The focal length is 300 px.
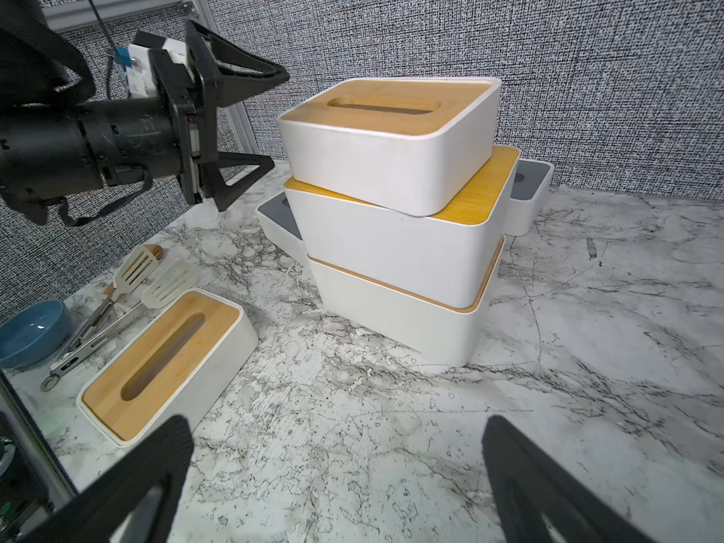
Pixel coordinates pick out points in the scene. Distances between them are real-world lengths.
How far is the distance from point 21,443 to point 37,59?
45.5 centimetres

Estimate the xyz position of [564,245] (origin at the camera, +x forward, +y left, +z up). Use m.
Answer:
(0.476, -0.299, 0.038)

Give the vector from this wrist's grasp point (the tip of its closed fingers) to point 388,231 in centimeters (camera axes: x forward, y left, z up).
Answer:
(18.4, -3.0, 8.4)

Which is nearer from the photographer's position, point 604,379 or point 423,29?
point 604,379

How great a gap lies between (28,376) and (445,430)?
0.628 meters

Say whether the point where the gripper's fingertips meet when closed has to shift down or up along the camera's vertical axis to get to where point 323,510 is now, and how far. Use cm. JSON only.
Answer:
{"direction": "down", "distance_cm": 15.7}

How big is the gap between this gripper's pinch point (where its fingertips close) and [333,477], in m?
0.250

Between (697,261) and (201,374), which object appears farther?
(697,261)

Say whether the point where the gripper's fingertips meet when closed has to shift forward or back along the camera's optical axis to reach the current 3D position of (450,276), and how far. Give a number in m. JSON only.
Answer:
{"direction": "forward", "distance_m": 0.180}

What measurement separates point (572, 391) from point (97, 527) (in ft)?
1.274

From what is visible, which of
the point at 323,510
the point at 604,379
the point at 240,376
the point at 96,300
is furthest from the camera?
the point at 96,300

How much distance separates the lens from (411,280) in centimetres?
30.8

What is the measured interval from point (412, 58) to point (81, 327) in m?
0.772

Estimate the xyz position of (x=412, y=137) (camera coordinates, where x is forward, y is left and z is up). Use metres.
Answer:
(0.213, -0.034, 0.088)

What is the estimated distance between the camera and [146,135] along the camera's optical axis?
204 mm

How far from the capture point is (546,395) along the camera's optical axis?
0.333 meters

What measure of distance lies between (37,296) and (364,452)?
728mm

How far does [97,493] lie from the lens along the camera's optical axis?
61 mm

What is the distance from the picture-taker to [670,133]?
501mm

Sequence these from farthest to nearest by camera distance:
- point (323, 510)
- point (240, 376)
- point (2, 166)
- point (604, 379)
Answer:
point (240, 376) → point (604, 379) → point (323, 510) → point (2, 166)

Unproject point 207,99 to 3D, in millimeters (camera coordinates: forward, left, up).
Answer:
(194, 105, 108)

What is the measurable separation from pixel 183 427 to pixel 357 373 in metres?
0.302

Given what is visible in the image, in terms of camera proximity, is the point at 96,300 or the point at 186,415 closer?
the point at 186,415

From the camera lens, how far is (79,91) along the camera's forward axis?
0.183 metres

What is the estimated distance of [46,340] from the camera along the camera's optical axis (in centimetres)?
45.3

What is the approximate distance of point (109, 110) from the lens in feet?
0.641

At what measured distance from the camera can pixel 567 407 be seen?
0.322 meters
